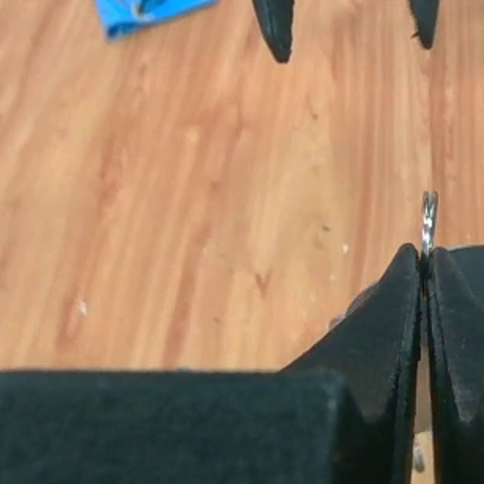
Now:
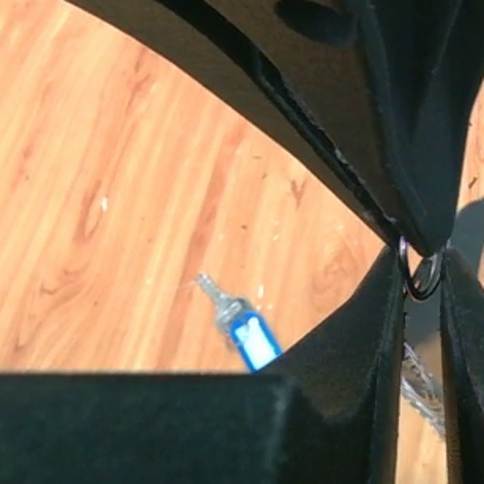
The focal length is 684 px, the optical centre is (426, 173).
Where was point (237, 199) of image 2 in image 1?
[207, 295]
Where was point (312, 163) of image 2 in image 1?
moved
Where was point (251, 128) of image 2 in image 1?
[215, 228]
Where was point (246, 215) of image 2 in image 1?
[217, 309]
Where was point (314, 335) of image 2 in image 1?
on the gripper
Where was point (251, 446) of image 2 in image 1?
on the gripper
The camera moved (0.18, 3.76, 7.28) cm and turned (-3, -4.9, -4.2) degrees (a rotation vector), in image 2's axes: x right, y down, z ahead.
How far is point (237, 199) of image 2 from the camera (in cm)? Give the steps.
In image 1: (207, 295)
Lens distortion: small
Corrected for the turn = (207, 295) rotated by (3, 4.9, 4.2) degrees = (264, 242)
Disparity in y = 242 − 199 = 43 px
Pixels from centre = 242 − 173 = 69 px
Depth = (focal length × move down − pixels from centre × move ahead) / disparity = (684 × 3.76 − 69 × 7.28) / 43 = (2571.84 − 502.32) / 43 = 2069.52 / 43 = 48.1 cm
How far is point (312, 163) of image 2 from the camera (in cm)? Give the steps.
In image 1: it moved, so can't triangulate
Depth ≈ 11.0 cm
